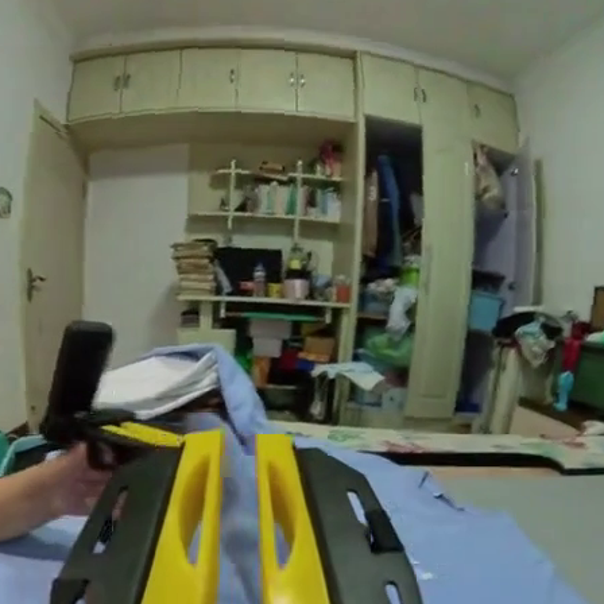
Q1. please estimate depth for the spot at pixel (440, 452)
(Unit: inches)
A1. 47.6 in

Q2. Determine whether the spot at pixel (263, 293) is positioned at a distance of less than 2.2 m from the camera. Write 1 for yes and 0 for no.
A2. 0

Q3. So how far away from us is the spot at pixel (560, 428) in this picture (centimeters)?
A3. 220.4 cm

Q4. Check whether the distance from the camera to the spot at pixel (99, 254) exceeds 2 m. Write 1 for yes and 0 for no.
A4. 1

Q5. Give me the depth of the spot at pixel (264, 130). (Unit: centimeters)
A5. 451.6 cm

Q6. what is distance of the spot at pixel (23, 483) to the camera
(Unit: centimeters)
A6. 42.7 cm

